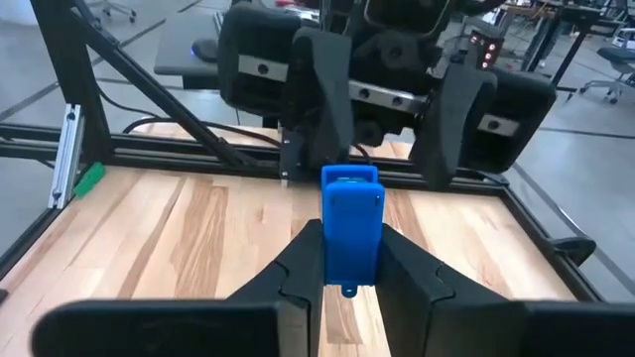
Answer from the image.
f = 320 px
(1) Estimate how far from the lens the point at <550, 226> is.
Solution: Somewhere near 561mm.
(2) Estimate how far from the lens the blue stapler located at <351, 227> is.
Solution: Somewhere near 92mm.
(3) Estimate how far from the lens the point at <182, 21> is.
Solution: Somewhere near 1024mm.
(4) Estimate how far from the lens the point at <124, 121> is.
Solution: Somewhere near 642mm.
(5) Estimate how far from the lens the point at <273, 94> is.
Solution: Somewhere near 194mm.
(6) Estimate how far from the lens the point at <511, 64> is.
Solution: Somewhere near 4502mm.
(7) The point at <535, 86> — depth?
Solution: 176mm from the camera.
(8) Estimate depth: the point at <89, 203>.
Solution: I'd estimate 465mm.
